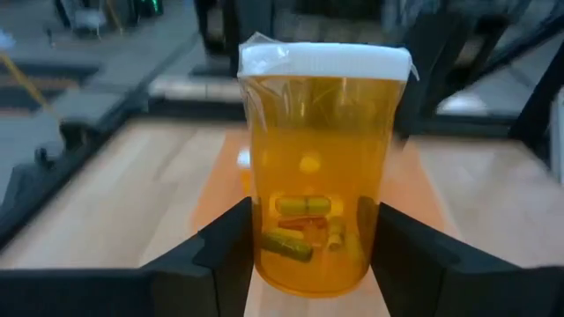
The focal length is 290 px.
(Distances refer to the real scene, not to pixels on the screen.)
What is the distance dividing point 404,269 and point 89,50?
3.93 m

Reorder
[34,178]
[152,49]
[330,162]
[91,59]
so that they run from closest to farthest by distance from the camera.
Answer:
[330,162] < [34,178] < [91,59] < [152,49]

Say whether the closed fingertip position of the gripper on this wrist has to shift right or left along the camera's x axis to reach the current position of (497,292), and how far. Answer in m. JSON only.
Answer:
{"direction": "right", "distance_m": 0.024}

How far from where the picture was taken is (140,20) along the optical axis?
396.7 centimetres

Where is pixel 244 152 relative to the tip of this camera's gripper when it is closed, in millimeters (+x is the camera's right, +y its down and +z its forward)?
(-61, -30, 255)

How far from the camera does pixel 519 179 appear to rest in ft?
1.40

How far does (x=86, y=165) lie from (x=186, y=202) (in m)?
0.19

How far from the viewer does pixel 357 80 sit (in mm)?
67

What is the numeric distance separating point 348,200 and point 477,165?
1.533 ft

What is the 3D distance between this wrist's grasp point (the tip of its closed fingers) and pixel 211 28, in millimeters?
141

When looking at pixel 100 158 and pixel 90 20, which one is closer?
pixel 100 158

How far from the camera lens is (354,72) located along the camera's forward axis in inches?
2.62

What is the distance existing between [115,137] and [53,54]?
3475 millimetres

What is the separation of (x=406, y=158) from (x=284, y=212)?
1.399 feet

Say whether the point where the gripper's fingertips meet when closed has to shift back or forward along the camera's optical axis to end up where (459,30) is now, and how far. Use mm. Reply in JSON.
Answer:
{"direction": "forward", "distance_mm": 36}

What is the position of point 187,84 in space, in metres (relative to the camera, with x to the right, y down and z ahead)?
(-0.220, -0.175, 0.644)

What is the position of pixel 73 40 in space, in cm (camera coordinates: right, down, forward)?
(-247.6, -141.4, 331.2)

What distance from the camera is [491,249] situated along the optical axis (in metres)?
0.33

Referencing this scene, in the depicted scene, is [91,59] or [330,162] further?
[91,59]

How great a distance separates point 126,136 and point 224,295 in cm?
51.0

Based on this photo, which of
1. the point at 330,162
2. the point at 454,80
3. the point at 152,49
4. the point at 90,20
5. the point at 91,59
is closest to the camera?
the point at 330,162

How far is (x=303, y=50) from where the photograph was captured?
6.5 centimetres

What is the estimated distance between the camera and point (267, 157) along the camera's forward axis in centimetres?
7.7

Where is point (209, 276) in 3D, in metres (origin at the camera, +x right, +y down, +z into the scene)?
(-0.015, 0.023, 0.057)

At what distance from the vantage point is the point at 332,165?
7.6 cm

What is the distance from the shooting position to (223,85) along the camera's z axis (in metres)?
0.64

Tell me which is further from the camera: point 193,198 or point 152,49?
point 152,49
